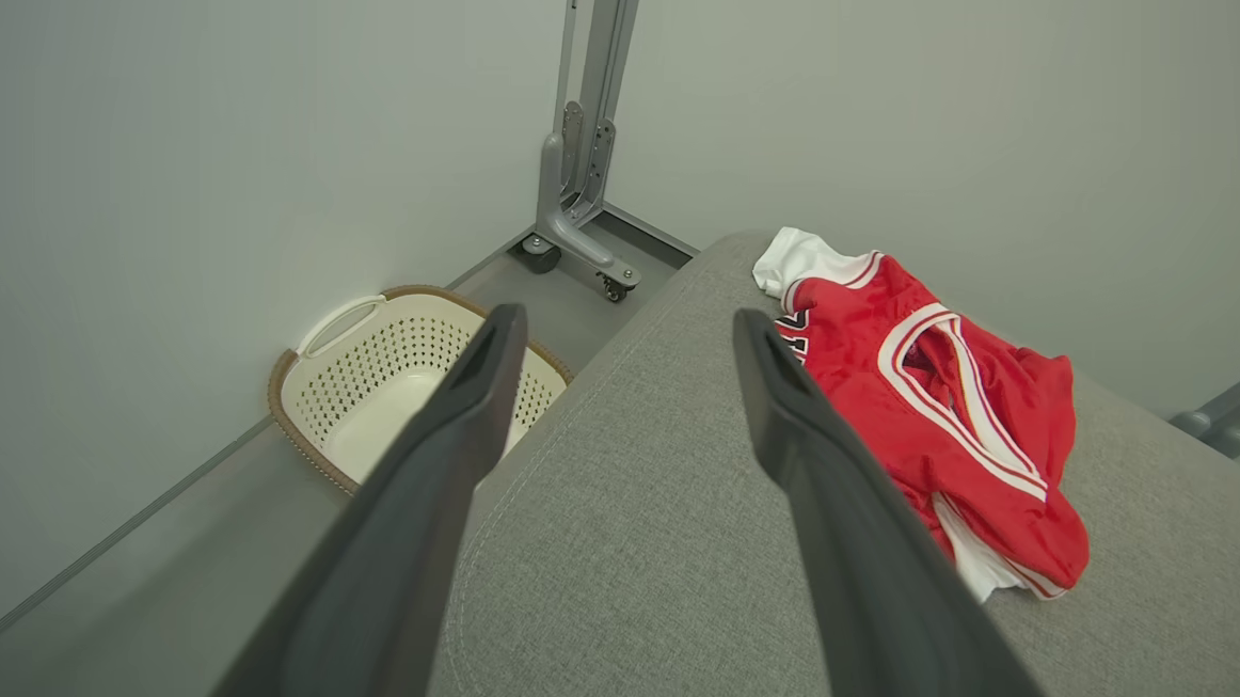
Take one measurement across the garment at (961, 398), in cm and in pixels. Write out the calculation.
True size ~ 25.0 cm
Edge pixels: (854, 256), (1087, 565)
Size in the image = sqrt((1087 - 854)**2 + (565 - 256)**2) = 387 px
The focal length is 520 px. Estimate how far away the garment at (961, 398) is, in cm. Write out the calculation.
Distance from the camera = focal length * true size / size in the image = 520 * 25.0 / 387 = 33.6 cm
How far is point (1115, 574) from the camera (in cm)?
29.1
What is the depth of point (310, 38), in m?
0.40
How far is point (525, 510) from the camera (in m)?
0.28
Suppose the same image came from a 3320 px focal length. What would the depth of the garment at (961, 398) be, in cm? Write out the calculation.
Distance from the camera = focal length * true size / size in the image = 3320 * 25.0 / 387 = 214.5 cm
